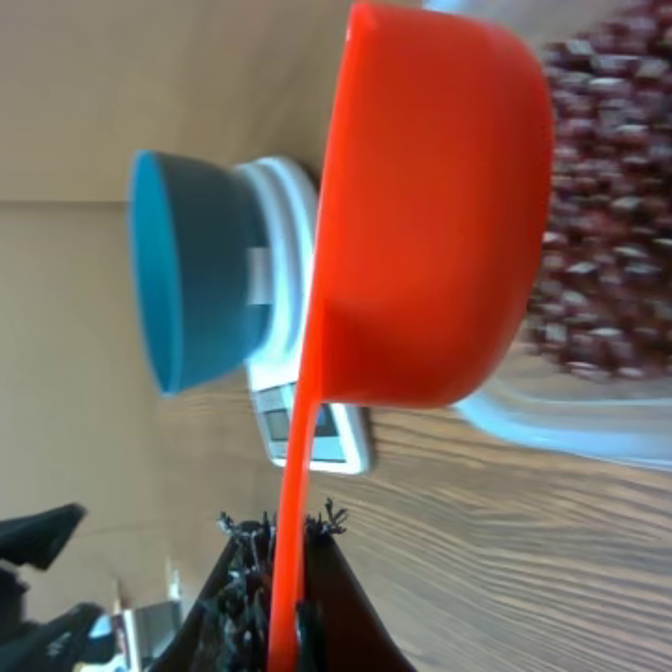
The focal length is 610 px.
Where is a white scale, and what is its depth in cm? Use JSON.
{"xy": [284, 262], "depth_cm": 36.7}
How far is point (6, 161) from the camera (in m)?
0.899
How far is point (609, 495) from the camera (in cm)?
20.8
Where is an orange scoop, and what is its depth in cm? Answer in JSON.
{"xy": [437, 170], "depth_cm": 8.5}
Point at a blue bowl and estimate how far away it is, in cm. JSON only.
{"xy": [196, 224], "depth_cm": 34.5}
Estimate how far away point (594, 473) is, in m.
0.213
